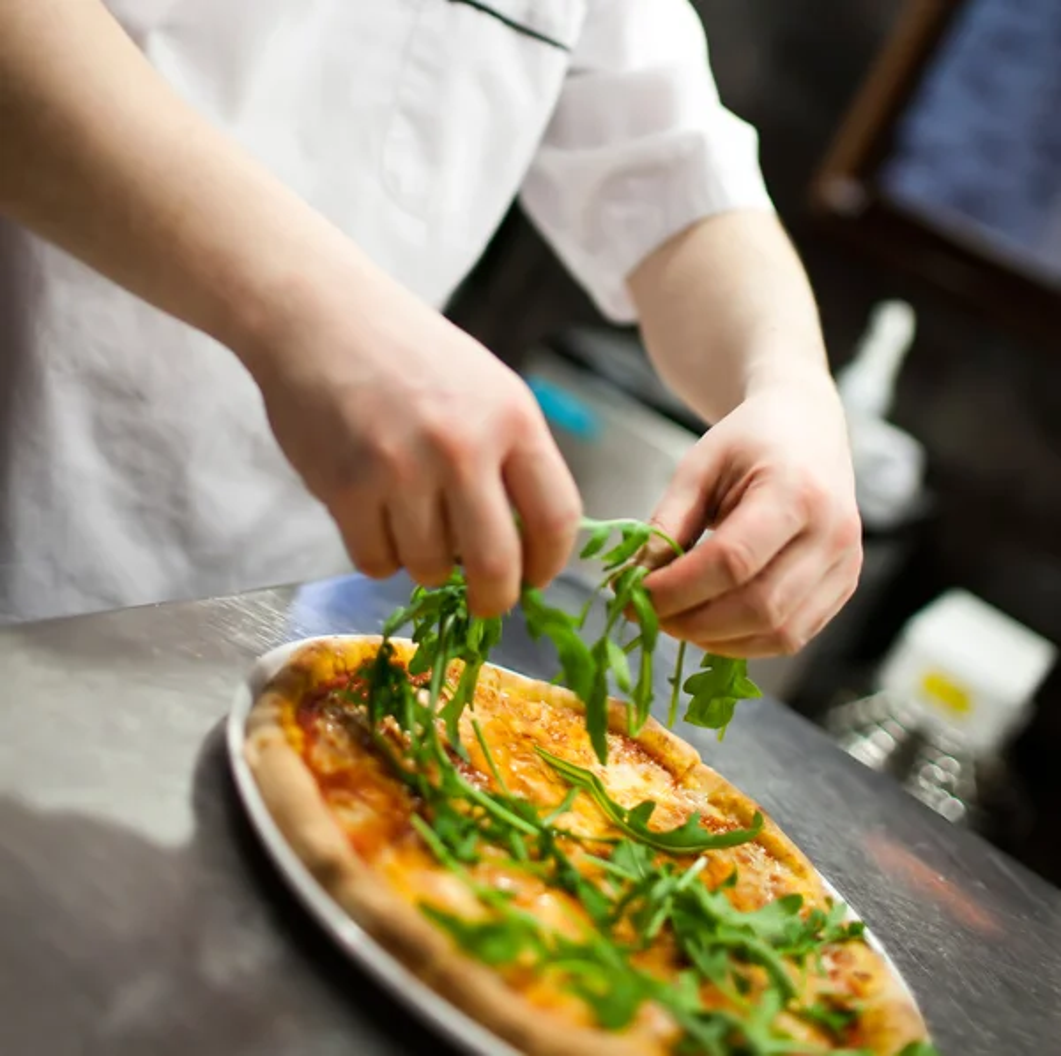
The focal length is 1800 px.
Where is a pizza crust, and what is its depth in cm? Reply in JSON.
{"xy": [391, 910], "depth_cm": 74.5}
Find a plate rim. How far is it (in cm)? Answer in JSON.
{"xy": [342, 920], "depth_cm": 74.1}
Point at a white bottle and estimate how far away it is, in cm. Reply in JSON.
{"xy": [870, 425], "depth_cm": 161.3}
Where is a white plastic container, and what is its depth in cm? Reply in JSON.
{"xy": [968, 671], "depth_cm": 159.1}
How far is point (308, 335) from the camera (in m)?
0.763
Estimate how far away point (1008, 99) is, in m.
1.717
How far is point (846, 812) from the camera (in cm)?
98.1
